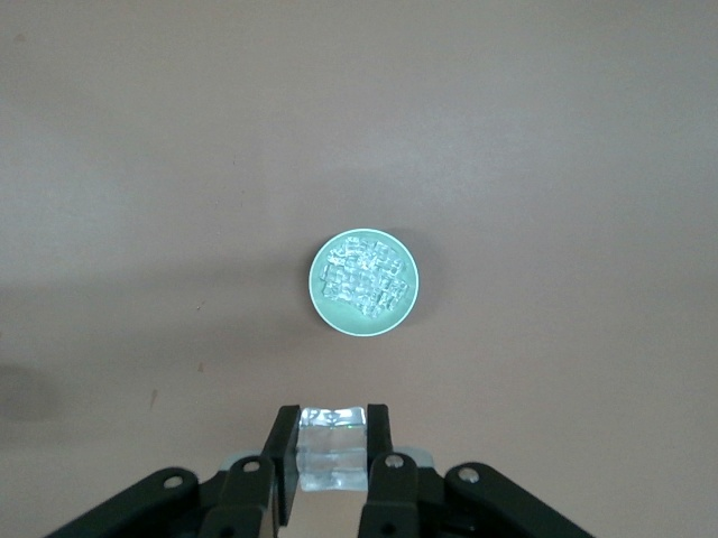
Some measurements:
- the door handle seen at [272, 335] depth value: Can't see any door handle.
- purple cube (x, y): No purple cube in view.
- pixel of the bowl: [325, 306]
- the ice cube seen at [332, 450] vs the point at [617, 476] farther: The point at [617, 476].
